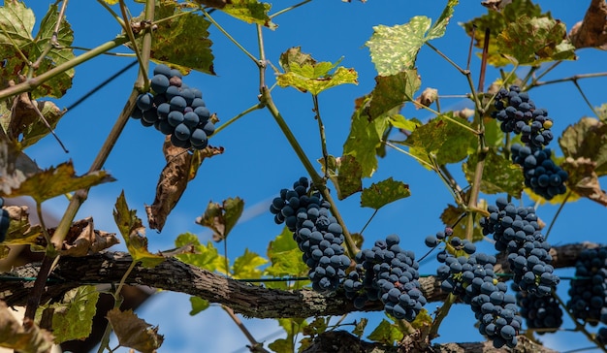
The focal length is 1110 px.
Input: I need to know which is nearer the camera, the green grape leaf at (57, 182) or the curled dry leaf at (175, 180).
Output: green grape leaf
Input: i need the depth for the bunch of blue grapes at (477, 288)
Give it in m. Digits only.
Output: 1.437
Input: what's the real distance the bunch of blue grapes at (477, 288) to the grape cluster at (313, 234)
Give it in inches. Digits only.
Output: 8.9
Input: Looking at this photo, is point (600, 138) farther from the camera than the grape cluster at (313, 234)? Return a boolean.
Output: True
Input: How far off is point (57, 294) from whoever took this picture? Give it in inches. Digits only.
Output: 55.2
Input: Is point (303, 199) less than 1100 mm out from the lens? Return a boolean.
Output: False
